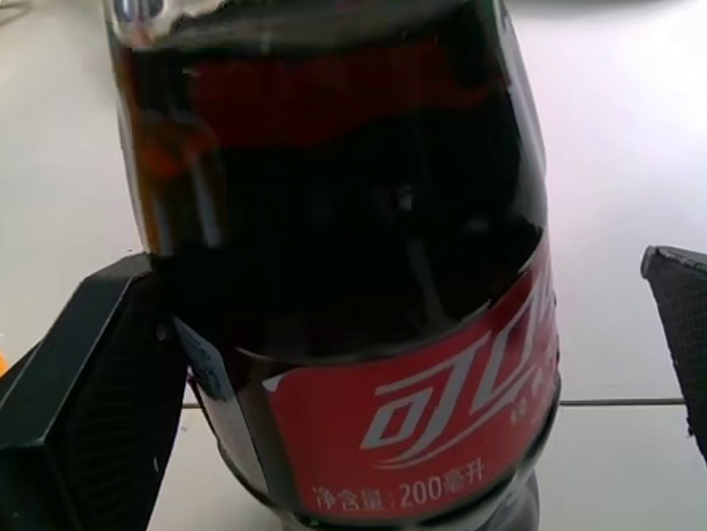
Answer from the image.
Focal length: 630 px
Depth reading at the spot at (x=693, y=428)? Round it. -> 0.09 meters
I want to know how far the spot at (x=496, y=331) is from the spot at (x=693, y=428). Round it. -> 0.04 meters
the depth at the spot at (x=282, y=449)? Round it. -> 0.08 meters
i need the depth for the spot at (x=496, y=331)
Round it. -> 0.07 meters
Is the spot at (x=283, y=363) in excess of 0.05 meters from the lens? -> Yes
Looking at this photo, what's the depth of the spot at (x=181, y=375)? Round it. -> 0.08 meters
From the camera, how far is the spot at (x=173, y=312)? Round it. -> 0.08 meters
From where this photo was taken, how far away is the spot at (x=121, y=496)? Round it. -> 0.07 meters
